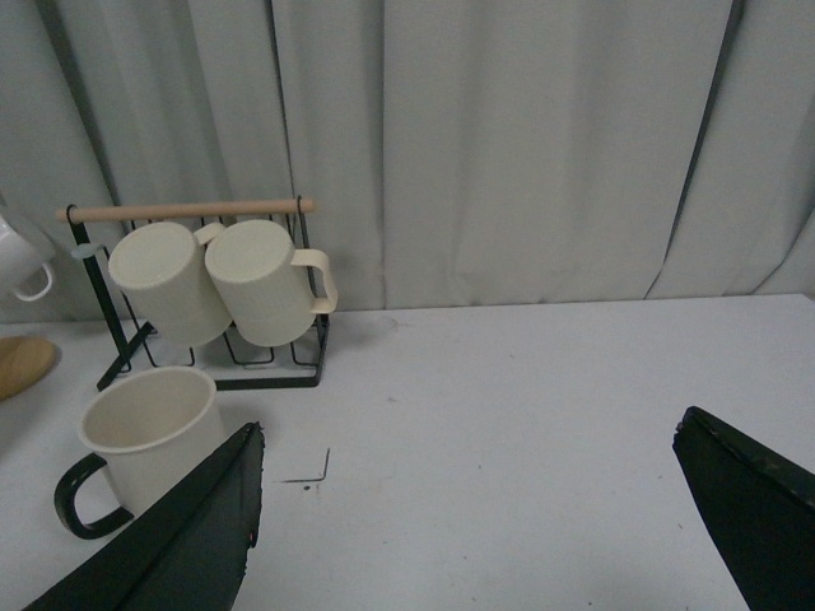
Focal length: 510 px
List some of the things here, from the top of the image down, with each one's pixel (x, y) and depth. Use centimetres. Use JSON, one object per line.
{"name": "grey curtain", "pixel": [451, 152], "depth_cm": 51.4}
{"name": "white cup", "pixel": [24, 250], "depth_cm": 47.6}
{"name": "white cup", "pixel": [159, 266], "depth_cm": 41.5}
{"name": "white cup", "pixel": [256, 269], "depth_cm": 41.6}
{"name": "black wire dish rack", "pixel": [297, 364], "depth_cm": 54.8}
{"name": "white cup", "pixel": [150, 429], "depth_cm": 39.8}

